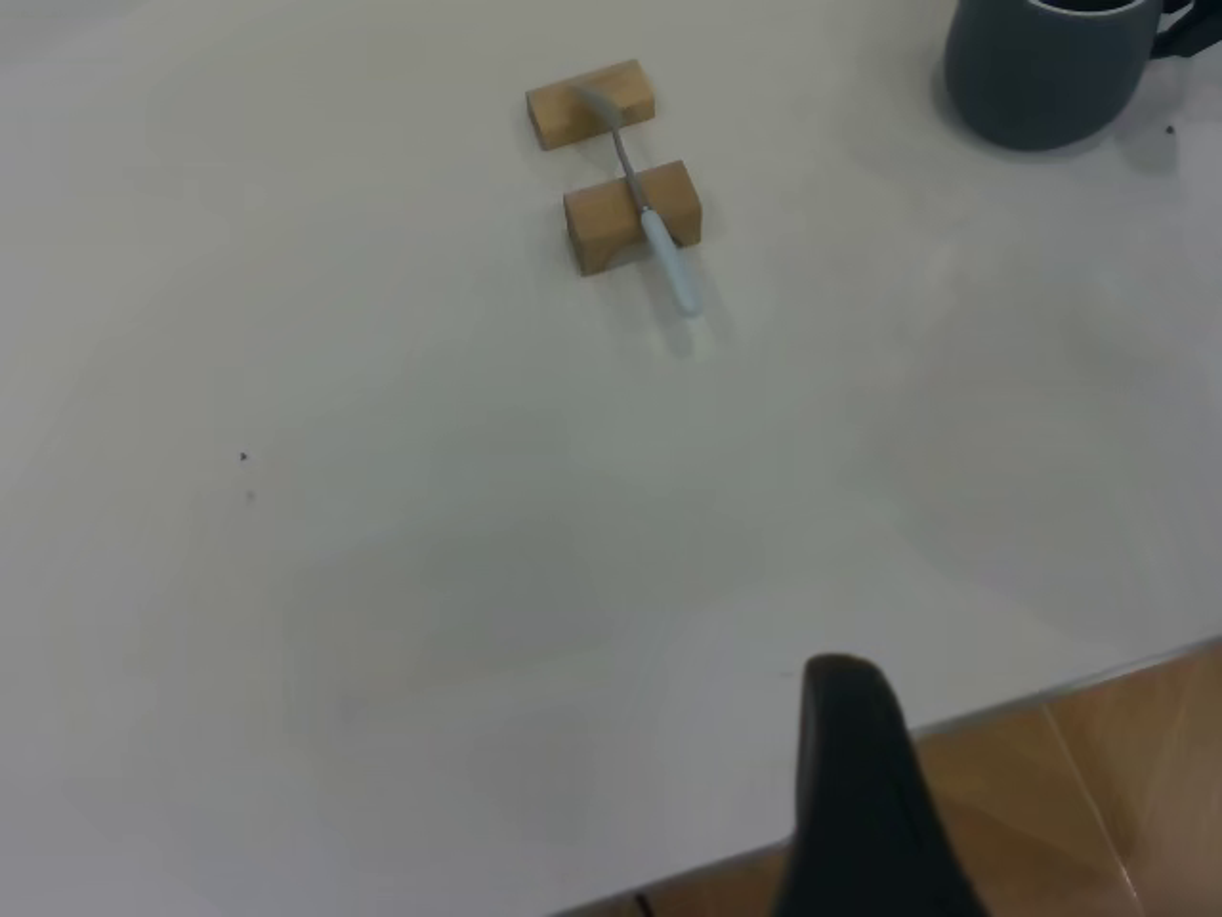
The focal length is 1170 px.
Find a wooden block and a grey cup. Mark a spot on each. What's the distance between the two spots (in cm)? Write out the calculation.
Wooden block: at (562, 119), depth: about 57.3 cm
Grey cup: at (1041, 71), depth: about 52.0 cm
Difference across the image: about 21.4 cm
Depth difference = 57.3 - 52.0 = 5.3 cm
Distance = sqrt(difference across the image^2 + depth difference^2) = sqrt(21.4^2 + 5.3^2) = 22.0 cm
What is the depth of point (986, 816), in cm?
121.9
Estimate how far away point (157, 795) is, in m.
0.460
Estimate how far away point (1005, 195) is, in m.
0.556
